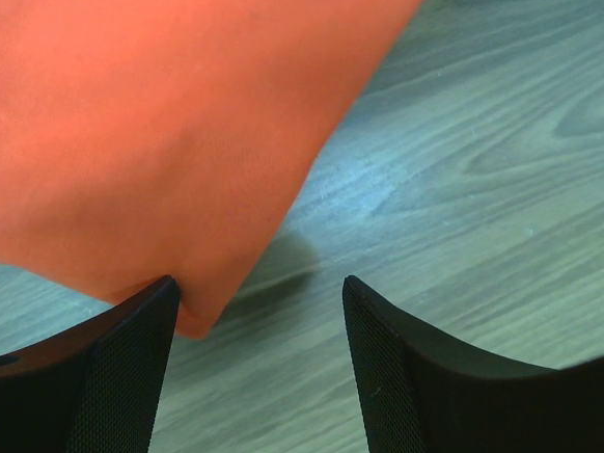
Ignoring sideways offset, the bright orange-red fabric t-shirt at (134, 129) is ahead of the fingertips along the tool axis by 0.033 m.
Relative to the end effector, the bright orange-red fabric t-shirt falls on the left.
